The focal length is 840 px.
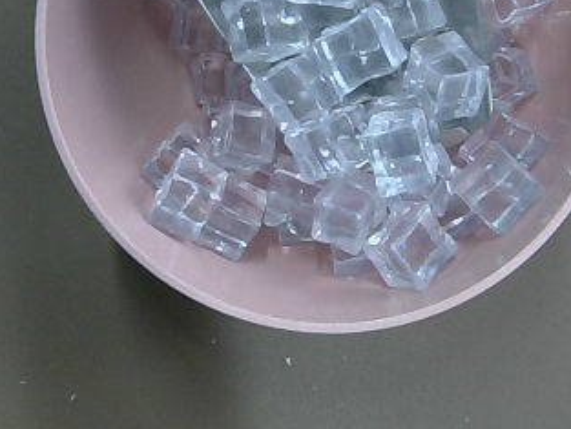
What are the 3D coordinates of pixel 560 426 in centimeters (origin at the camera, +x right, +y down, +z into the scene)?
(12.5, 9.6, 38.7)

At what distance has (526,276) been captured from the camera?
38.2 centimetres

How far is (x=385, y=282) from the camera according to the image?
315 millimetres

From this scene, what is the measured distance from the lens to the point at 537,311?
1.258 feet

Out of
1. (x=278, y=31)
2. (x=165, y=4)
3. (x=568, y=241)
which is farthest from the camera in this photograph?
(x=568, y=241)

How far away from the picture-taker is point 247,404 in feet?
1.285

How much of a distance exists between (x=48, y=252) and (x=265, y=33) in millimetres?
161

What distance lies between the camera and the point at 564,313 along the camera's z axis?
0.383 m

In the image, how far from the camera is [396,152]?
0.958 feet

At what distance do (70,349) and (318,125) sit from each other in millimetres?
172

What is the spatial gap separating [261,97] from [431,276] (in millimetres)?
89

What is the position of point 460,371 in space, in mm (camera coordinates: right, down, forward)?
(79, 71, 387)

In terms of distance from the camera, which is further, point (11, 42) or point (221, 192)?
point (11, 42)

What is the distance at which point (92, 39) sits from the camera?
0.317 m

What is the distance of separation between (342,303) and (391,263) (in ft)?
0.076

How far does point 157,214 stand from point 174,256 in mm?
18

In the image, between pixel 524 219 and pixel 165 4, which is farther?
pixel 165 4

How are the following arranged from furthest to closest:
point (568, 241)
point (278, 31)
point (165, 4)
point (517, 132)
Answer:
point (568, 241), point (165, 4), point (517, 132), point (278, 31)

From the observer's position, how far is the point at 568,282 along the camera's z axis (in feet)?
1.252

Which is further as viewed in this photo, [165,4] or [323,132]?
[165,4]

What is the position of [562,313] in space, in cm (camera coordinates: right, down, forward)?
(12.6, 4.5, 38.3)

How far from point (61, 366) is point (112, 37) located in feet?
0.509

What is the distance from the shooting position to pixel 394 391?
0.389 meters
